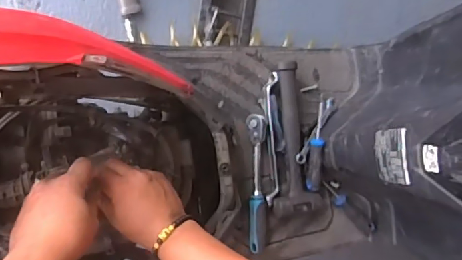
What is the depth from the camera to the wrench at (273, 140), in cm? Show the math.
Edge pixels: (273, 72), (275, 198)
Real size across the view ≈ 22.9 cm
Size in the image = √((275 - 273)² + (198 - 72)²) = 126 px
Focal length ≈ 460 px
Depth = focal length × real size / size in the image = 460 × 22.9 / 126 = 83.6 cm
